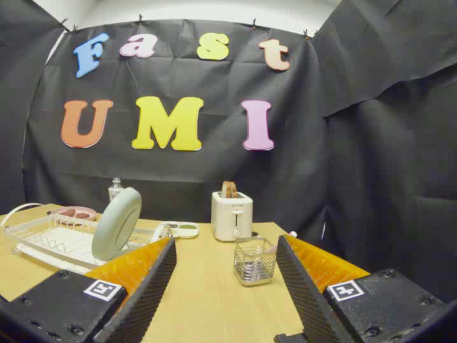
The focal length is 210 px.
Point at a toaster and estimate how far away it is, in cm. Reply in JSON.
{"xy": [231, 220], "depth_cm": 62.5}
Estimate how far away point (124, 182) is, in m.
0.891
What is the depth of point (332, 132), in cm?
100.8
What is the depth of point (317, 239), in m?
1.027
